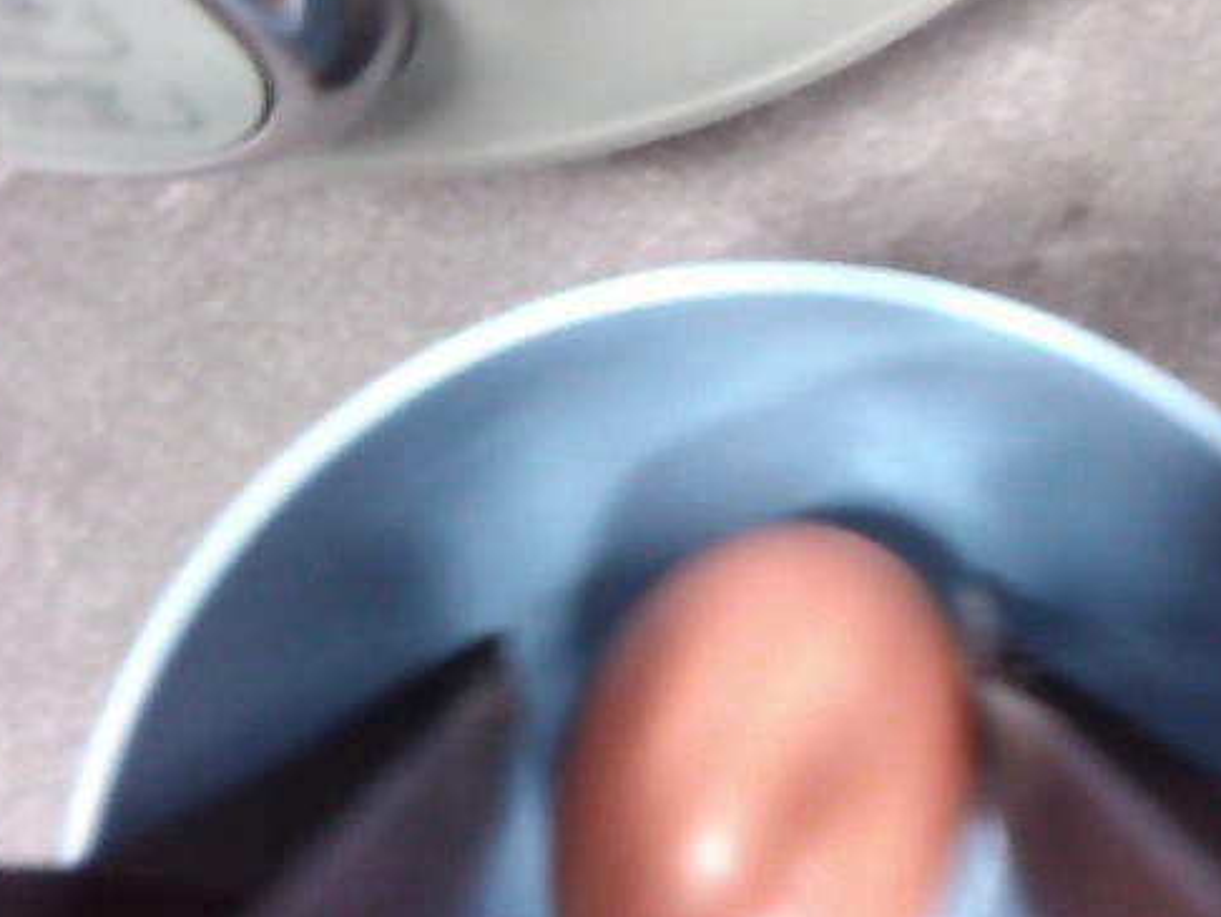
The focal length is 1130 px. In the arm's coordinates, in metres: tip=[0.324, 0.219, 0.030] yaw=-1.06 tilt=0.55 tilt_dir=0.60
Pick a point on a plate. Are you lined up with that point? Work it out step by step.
Plate: at (752, 378)
Where the gripper would land: (745, 657)
Gap right in the picture ≈ 0.001 m
Gap up in the picture ≈ 0.028 m
Picture right, in the arm's axes = (cos(yaw), sin(yaw)) = (cos(-1.06), sin(-1.06)) = (0.489, -0.872)
Picture up, in the arm's axes = (-sin(yaw), cos(yaw)) = (0.872, 0.489)
Move = gap right × picture right + gap up × picture up = 0.001 × (0.489, -0.872) + 0.028 × (0.872, 0.489) = (0.025, 0.013) m
Goal = tip + move = (0.324, 0.219) + (0.025, 0.013) = (0.349, 0.232) m
Distance to move = √(0.025² + 0.013²) = 0.028 m
Lined up (within 0.02 m)? 0.028 ≥ 0.02, so no
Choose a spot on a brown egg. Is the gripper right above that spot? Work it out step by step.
Brown egg: at (767, 772)
Where the gripper would land: (745, 657)
Gap right in the picture ≈ 0.003 m
Gap up in the picture ≈ -0.012 m
Picture right, in the arm's axes = (cos(yaw), sin(yaw)) = (cos(-1.06), sin(-1.06)) = (0.489, -0.872)
Picture up, in the arm's axes = (-sin(yaw), cos(yaw)) = (0.872, 0.489)
Move = gap right × picture right + gap up × picture up = 0.003 × (0.489, -0.872) + (-0.012) × (0.872, 0.489) = (-0.009, -0.008) m
Goal = tip + move = (0.324, 0.219) + (-0.009, -0.008) = (0.315, 0.211) m
Distance to move = √((-0.009)² + (-0.008)²) = 0.012 m
Lined up (within 0.02 m)? 0.012 < 0.02, so yes
